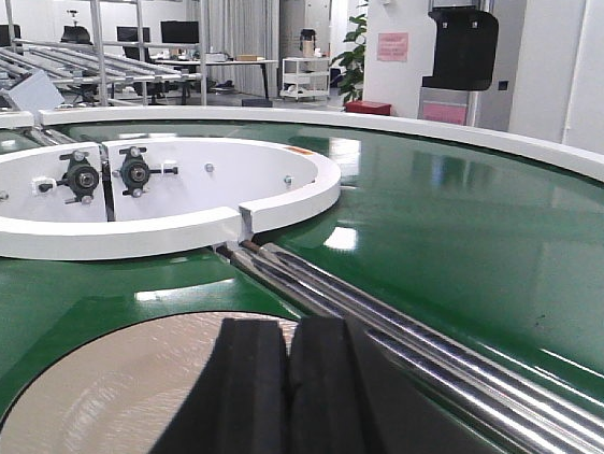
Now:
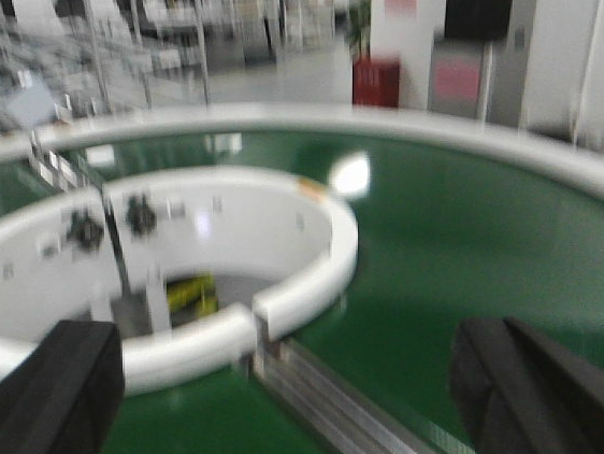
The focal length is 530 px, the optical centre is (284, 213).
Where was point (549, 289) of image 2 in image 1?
[517, 220]
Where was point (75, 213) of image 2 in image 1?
[74, 154]
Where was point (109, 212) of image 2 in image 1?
[105, 162]
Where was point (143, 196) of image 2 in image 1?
[139, 150]
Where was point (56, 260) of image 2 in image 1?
[49, 198]
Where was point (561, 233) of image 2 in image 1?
[531, 190]
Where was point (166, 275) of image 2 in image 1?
hidden
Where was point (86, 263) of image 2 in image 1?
[78, 206]
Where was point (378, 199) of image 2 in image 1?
[363, 165]
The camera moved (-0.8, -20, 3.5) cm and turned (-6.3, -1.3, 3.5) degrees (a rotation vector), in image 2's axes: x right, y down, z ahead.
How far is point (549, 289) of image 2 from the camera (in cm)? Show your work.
Match in image 1: (517, 220)
Lens distortion: small
With the camera's turn undone = (517, 220) rotated by (6.3, 1.3, -3.5) degrees = (531, 146)
Parallax in y = 146 − 289 = -143 px
Pixels from centre = 146 − 213 = -67 px
Depth = (focal length × move down − pixels from centre × move ahead) / parallax = (530 × (-20) − (-67) × 3.5) / (-143) = (-10600 − (-234.5)) / (-143) = -10365.5 / (-143) = 72.5 cm
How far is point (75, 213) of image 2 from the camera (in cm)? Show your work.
Match in image 1: (74, 154)
Lens distortion: small
With the camera's turn undone = (74, 154) rotated by (6.3, 1.3, -3.5) degrees = (79, 108)
Parallax in y = 108 − 213 = -105 px
Pixels from centre = 108 − 213 = -105 px
Depth = (focal length × move down − pixels from centre × move ahead) / parallax = (530 × (-20) − (-105) × 3.5) / (-105) = (-10600 − (-367.5)) / (-105) = -10232.5 / (-105) = 97.5 cm
